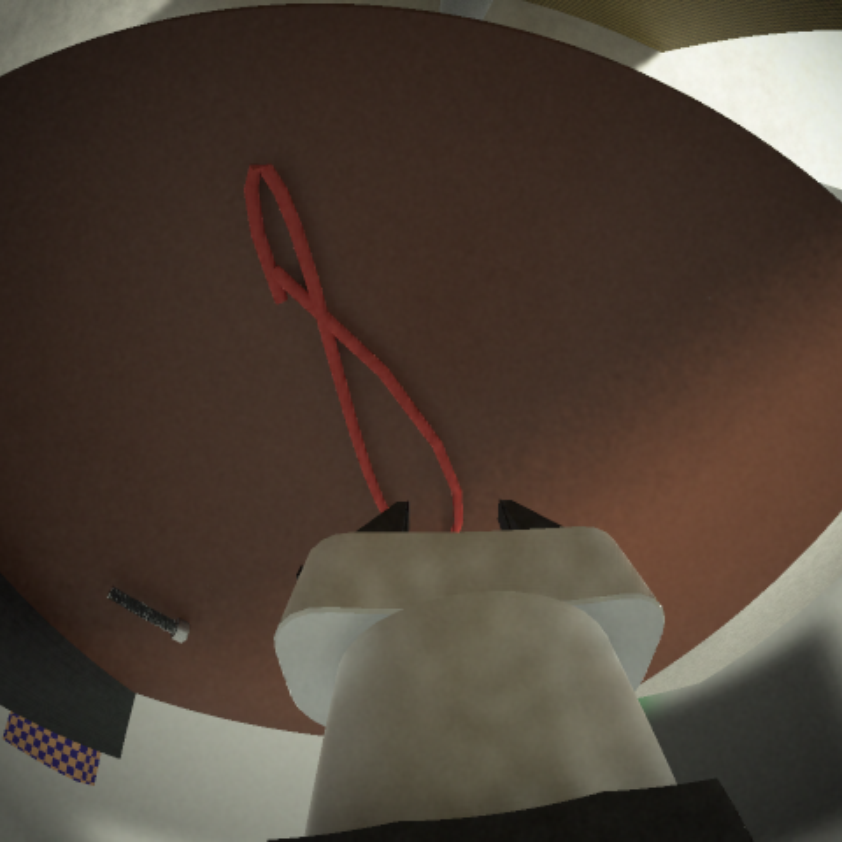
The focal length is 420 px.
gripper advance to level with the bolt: 0.112 m
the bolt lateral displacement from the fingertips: 0.288 m to the left
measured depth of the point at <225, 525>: 0.247 m
